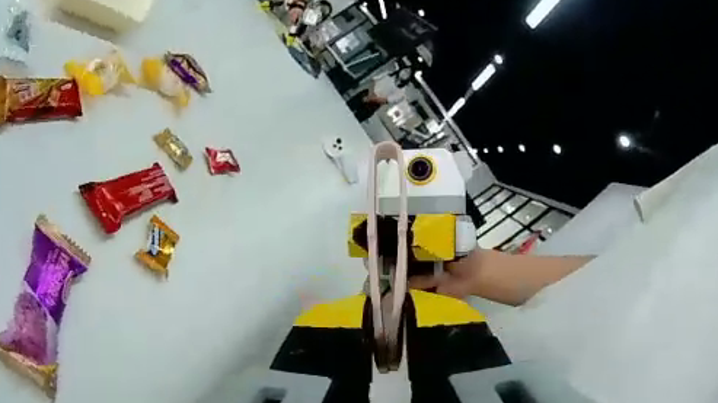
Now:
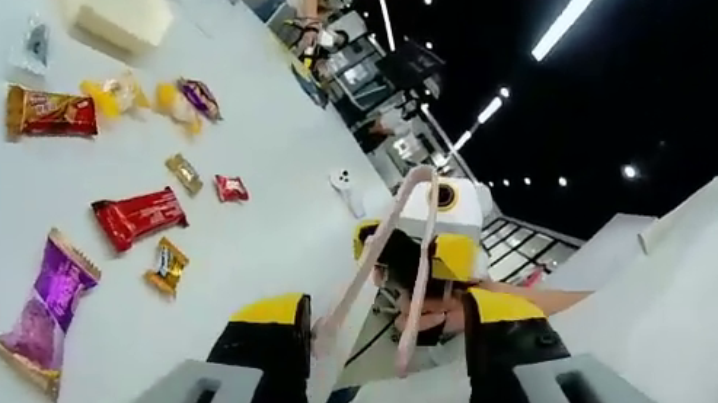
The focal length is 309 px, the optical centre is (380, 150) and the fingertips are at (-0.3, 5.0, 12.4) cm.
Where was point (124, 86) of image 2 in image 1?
[108, 64]
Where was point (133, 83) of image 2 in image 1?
[118, 61]
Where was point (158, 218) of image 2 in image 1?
[146, 196]
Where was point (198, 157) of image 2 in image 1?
[187, 131]
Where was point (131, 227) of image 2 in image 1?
[120, 207]
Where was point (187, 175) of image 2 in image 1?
[175, 149]
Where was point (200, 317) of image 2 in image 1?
[194, 297]
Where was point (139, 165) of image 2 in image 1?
[125, 142]
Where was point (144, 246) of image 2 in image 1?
[134, 226]
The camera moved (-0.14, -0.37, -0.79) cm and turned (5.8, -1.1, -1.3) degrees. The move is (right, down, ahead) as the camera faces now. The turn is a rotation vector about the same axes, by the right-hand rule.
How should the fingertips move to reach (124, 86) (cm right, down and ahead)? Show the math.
In image 1: (108, 64)
Lens distortion: too large to triangulate
Estimated depth: about 19.6 cm
Right of the camera: about -22.4 cm
Down from the camera: about -5.6 cm
From the fingertips = (right, down, depth) - fingertips = (-22.4, -5.6, 19.6) - (-0.3, 5.0, 12.4) = (-22.1, -10.6, 7.2) cm
Between the fingers? no
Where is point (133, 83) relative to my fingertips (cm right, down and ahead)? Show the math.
In image 1: (118, 61)
Lens distortion: too large to triangulate
Estimated depth: about 20.9 cm
Right of the camera: about -22.6 cm
Down from the camera: about -6.1 cm
From the fingertips = (right, down, depth) - fingertips = (-22.6, -6.1, 20.9) - (-0.3, 5.0, 12.4) = (-22.3, -11.1, 8.5) cm
Between the fingers? no
